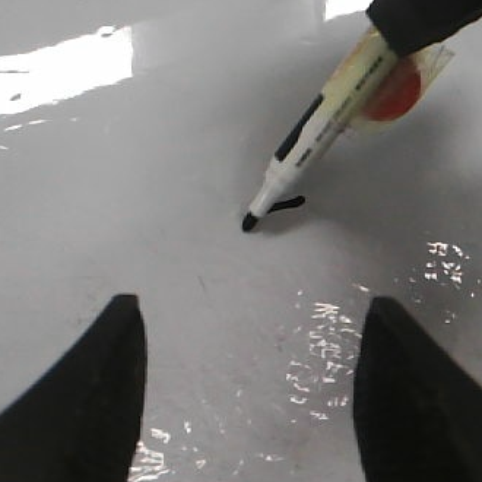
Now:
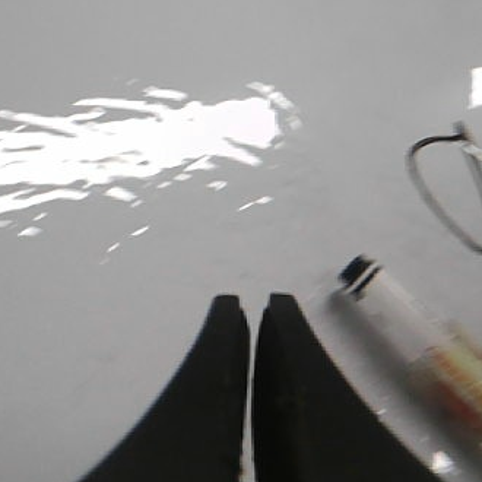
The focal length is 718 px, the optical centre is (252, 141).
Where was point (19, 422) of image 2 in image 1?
out of view
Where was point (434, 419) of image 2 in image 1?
out of view
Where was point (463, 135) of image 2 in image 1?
[298, 205]
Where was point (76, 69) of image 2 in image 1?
out of view
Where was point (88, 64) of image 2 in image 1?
out of view
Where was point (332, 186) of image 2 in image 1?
hidden
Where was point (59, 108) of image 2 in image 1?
out of view
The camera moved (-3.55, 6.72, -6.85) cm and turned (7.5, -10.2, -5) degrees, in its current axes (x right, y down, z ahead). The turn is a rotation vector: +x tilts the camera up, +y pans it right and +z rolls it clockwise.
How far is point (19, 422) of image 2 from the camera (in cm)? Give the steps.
Match in image 1: out of view, so can't triangulate
Depth: about 20.8 cm
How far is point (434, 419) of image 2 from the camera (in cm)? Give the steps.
Match in image 1: out of view, so can't triangulate
Depth: about 25.2 cm
